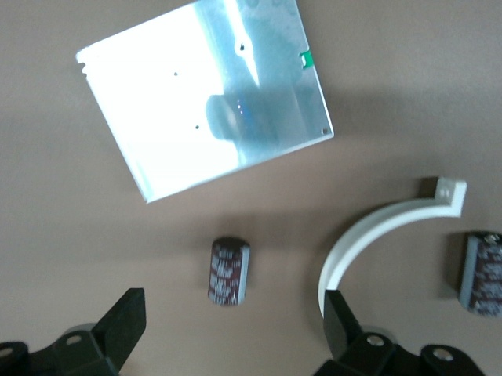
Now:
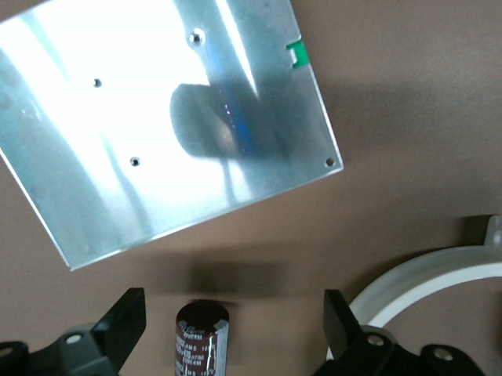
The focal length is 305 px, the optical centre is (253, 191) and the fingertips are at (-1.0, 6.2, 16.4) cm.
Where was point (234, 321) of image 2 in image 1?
[252, 253]
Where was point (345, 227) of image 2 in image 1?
[335, 183]
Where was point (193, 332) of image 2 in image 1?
[225, 251]
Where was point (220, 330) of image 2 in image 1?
[244, 252]
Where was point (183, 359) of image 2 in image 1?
[217, 273]
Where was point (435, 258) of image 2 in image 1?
[399, 206]
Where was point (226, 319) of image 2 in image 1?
[248, 247]
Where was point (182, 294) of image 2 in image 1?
[215, 231]
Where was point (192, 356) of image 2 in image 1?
[224, 270]
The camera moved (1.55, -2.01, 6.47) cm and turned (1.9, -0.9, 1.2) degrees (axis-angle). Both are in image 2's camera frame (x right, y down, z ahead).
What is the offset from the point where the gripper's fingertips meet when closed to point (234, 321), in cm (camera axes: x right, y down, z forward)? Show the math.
Match in image 1: (252, 253)
Lens distortion: small
Without the rotation = (252, 253) rotated by (-1.9, 0.9, -1.2) degrees = (258, 264)
Shift in y = 264 - 321 = -57 px
Pixels from centre = 264 - 191 = 73 px
Depth = (focal length · move down - pixels from centre · move ahead) / shift = (305 · (-2.01) - 73 · 6.47) / (-57) = (-613.05 - 472.31) / (-57) = -1085.36 / (-57) = 19.0 cm
Right of the camera = (x - centre x) · depth / focal length = (234 - 253) · 19.0 / 305 = -1.2 cm
Down from the camera = (y - centre y) · depth / focal length = (321 - 191) · 19.0 / 305 = 8.1 cm
Offset = (right, down, depth) - fingertips = (-1.2, 8.1, 19.0) - (-1.0, 6.2, 16.4) = (-0.2, 1.9, 2.6) cm
Would closing now pinch that exact spot? no
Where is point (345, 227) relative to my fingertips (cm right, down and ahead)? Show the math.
Match in image 1: (335, 183)
Lens distortion: small
Without the rotation = (335, 183) rotated by (-1.9, 0.9, -1.2) degrees = (340, 191)
Shift in y = 191 - 227 = -36 px
Pixels from centre = 191 - 191 = 0 px
Depth = (focal length · move down - pixels from centre · move ahead) / shift = (305 · (-2.01) - 0 · 6.47) / (-36) = (-613.05 - 0) / (-36) = -613.05 / (-36) = 17.0 cm
Right of the camera = (x - centre x) · depth / focal length = (345 - 253) · 17.0 / 305 = 5.1 cm
Down from the camera = (y - centre y) · depth / focal length = (227 - 191) · 17.0 / 305 = 2.0 cm
Offset = (right, down, depth) - fingertips = (5.1, 2.0, 17.0) - (-1.0, 6.2, 16.4) = (6.1, -4.2, 0.6) cm
Would closing now pinch that exact spot? no
